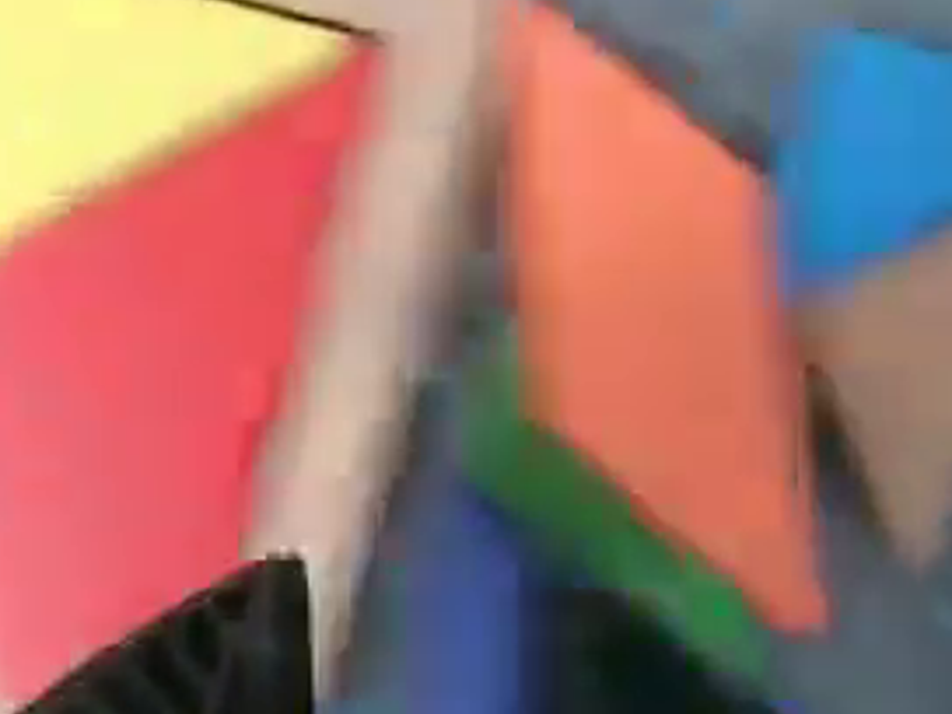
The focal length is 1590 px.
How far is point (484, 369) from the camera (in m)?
0.18
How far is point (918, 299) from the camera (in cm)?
17.2
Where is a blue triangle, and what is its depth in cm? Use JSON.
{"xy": [915, 134], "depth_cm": 17.1}
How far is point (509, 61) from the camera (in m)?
0.17
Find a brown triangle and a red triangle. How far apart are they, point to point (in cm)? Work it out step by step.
Brown triangle: at (915, 344), depth ~ 17.2 cm
Red triangle: at (61, 414), depth ~ 16.8 cm
Offset across the image ~ 9.2 cm
Depth offset = 17.2 - 16.8 = 0.4 cm
Straight-line distance = sqrt(offset across the image**2 + depth offset**2) = sqrt(9.2**2 + 0.4**2) = 9.2 cm
